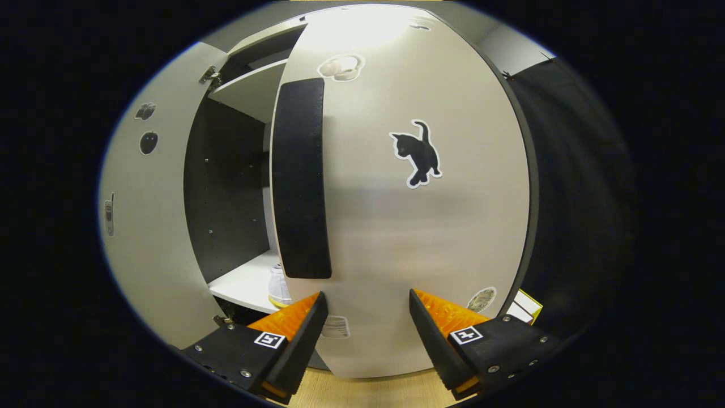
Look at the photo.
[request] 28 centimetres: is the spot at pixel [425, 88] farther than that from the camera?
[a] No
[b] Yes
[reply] [a]
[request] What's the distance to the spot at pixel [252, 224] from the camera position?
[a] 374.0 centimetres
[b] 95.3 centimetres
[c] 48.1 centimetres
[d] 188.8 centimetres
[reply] [c]
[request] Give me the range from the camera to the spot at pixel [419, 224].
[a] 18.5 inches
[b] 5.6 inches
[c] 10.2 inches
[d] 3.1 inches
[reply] [b]
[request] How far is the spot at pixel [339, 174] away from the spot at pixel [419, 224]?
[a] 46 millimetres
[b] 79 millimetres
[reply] [b]
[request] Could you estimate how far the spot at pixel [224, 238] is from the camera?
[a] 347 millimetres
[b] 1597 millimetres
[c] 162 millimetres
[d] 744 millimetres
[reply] [a]
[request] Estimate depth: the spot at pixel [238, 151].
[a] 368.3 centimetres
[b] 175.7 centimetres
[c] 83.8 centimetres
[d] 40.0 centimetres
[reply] [d]
